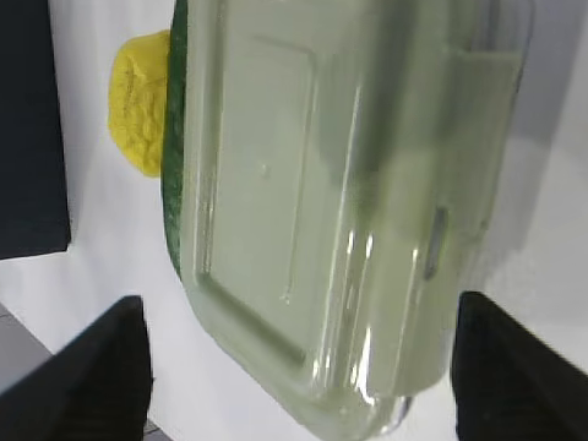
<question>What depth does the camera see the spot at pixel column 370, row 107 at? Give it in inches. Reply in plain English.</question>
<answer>From the viewpoint of this photo, the spot at pixel column 370, row 107 is 5.1 inches away.</answer>
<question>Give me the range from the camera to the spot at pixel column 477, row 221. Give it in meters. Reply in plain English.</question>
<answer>Relative to the camera, the spot at pixel column 477, row 221 sits at a depth of 0.147 meters.</answer>
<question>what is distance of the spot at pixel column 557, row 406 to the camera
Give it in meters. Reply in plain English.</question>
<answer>Seen from the camera, the spot at pixel column 557, row 406 lies at a depth of 0.079 meters.</answer>
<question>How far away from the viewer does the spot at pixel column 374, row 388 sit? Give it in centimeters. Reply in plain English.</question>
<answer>Measured from the camera, the spot at pixel column 374, row 388 is 15.3 centimeters away.</answer>
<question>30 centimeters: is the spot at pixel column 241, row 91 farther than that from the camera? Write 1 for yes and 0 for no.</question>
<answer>0</answer>
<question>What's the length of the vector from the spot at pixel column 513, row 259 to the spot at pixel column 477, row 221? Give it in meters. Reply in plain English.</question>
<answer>The actual distance between the spot at pixel column 513, row 259 and the spot at pixel column 477, row 221 is close to 0.038 meters.</answer>
